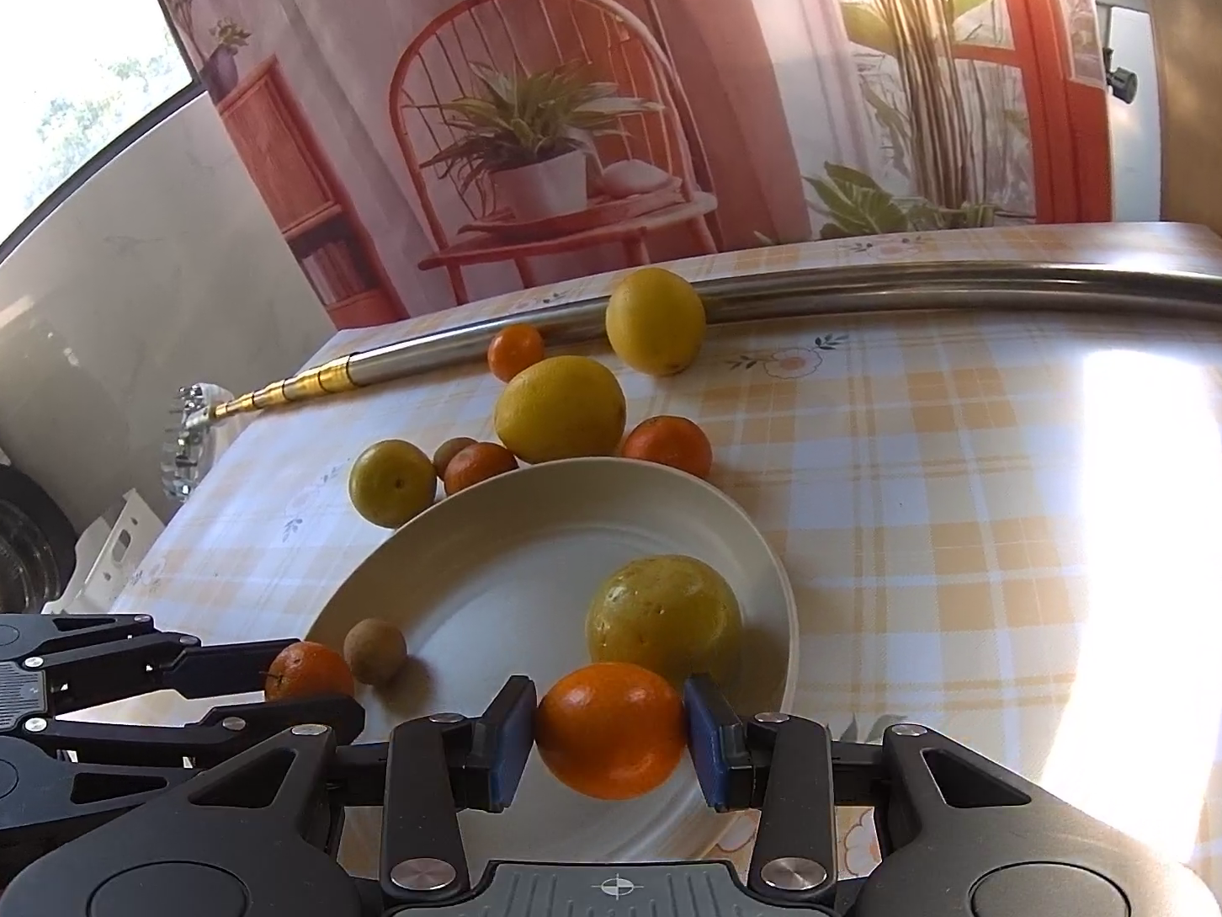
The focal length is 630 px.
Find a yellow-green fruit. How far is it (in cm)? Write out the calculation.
Position in the image: (663, 618)
Endpoints: (595, 595), (741, 640)
Apparent size = sqrt((741 - 595)**2 + (640 - 595)**2) = 153 px
Real size ~ 4.6 cm
Depth = focal length * real size / apparent size = 630 * 4.6 / 153 = 18.9 cm
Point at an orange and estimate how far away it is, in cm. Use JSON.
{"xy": [611, 727], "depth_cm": 12.2}
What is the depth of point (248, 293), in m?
1.10
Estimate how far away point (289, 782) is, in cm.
7.1
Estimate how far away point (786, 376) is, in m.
0.31
